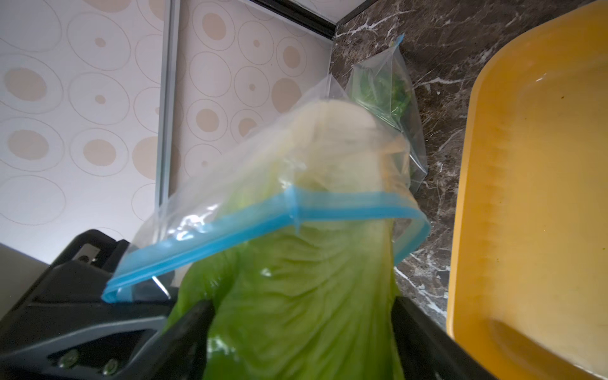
Now find how far the point at [425, 355] is from the point at [496, 236]. (Unit: cm) Digits only.
28.4
Range to the point at [357, 363] in cm? Digits only.
8.2
For this photo, is the point at [425, 355] or the point at [83, 170] closer to the camera?
point at [425, 355]
The point at [153, 355] or the point at [508, 95]: which one is farther away from the camera?
point at [508, 95]
Please determine whether the point at [496, 236] is closer to the camera than the point at [97, 150].
yes
